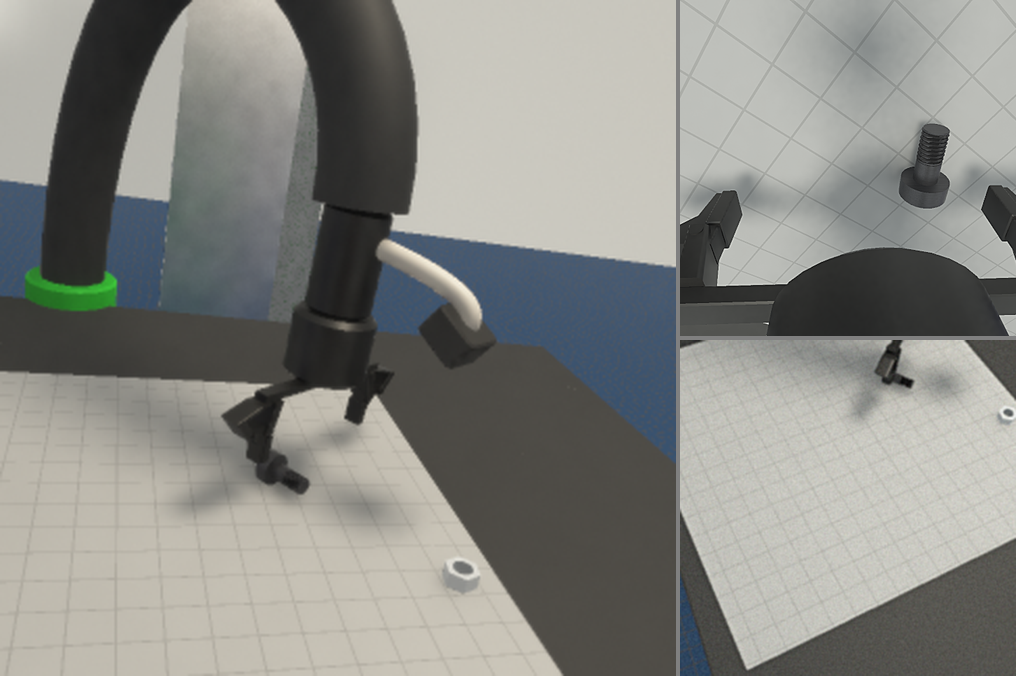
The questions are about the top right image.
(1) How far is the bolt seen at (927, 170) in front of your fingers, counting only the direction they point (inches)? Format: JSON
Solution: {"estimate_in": 0.4}
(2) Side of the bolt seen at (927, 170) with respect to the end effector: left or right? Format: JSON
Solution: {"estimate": "right"}
